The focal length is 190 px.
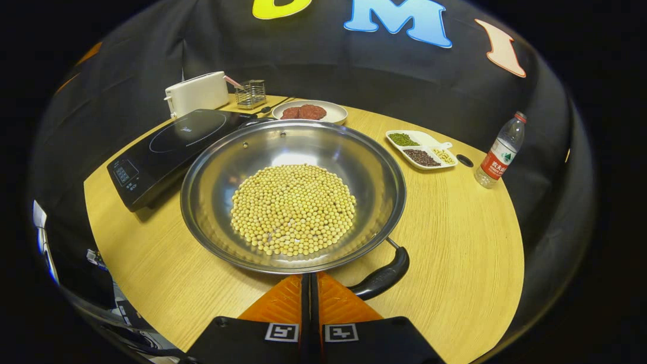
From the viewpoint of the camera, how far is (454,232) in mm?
230

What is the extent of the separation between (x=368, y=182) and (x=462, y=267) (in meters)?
0.195

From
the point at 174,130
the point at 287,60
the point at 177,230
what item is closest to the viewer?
the point at 177,230

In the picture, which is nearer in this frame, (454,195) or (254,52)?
(454,195)

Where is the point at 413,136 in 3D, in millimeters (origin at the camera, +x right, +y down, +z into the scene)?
(234, -137, 444)

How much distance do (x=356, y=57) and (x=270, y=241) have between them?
2.130 ft

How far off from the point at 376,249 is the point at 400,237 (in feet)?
0.136

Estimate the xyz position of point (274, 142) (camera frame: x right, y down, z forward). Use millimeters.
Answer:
(-76, -70, 285)

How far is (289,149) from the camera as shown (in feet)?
0.961

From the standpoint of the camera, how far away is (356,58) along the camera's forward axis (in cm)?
50.1

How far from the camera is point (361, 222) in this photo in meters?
0.219

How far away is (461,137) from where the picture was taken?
50.9cm

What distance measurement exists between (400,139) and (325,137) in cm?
22.9

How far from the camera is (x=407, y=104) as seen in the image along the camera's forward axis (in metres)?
0.539

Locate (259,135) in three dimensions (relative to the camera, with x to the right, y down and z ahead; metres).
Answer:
(-0.097, -0.083, 0.272)

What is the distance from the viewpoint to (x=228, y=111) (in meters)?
0.406

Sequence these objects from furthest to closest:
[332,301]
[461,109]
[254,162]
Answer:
[461,109] > [254,162] > [332,301]

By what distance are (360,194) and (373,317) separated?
184 mm

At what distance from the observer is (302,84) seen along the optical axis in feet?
2.103

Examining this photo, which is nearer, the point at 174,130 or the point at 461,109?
the point at 174,130

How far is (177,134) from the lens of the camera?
0.320m

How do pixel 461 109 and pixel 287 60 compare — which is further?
pixel 287 60

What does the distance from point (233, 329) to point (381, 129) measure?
0.536m
